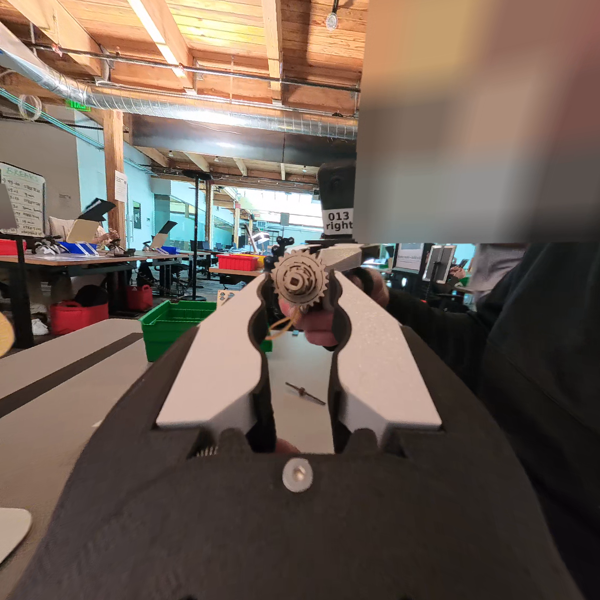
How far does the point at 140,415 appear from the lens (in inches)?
2.51

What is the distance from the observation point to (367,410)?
0.065 metres

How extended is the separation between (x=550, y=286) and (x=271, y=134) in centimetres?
474.6

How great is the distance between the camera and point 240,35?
10.074ft

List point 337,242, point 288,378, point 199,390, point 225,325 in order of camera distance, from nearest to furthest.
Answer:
point 199,390 → point 225,325 → point 337,242 → point 288,378

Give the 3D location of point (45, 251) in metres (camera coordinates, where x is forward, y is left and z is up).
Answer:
(2.207, 2.235, 0.429)

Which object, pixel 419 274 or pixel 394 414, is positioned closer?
pixel 394 414

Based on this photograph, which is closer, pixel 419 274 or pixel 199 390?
pixel 199 390

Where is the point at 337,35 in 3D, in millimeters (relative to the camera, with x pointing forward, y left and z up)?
(2936, -443, 3089)

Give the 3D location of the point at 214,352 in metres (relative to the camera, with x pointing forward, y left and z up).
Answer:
(0.082, 0.028, -0.017)

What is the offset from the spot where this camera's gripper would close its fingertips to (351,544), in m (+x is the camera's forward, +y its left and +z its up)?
(-0.111, -0.008, -0.055)

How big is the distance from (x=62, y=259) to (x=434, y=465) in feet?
8.935

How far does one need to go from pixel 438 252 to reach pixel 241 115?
3268 mm

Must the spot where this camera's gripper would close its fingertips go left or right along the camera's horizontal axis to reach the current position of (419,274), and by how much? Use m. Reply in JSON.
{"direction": "right", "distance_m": 0.383}

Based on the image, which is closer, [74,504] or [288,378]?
[74,504]

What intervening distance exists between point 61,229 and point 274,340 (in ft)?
13.358

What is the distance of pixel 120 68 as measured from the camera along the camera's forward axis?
361.2cm

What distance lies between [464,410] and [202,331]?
83mm

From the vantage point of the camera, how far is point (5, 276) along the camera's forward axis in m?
2.157

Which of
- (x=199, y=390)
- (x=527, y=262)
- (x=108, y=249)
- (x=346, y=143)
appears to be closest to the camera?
(x=199, y=390)

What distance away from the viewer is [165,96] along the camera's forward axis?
3.429 meters

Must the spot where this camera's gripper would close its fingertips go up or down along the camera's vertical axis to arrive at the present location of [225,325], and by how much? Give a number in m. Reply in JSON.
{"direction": "down", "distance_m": 0.025}

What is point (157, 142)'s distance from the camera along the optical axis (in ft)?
13.540

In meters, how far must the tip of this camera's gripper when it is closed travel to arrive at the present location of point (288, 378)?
0.450

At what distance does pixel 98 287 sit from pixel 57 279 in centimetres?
35.9

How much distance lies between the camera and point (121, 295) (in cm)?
319.4

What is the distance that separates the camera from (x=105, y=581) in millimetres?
38
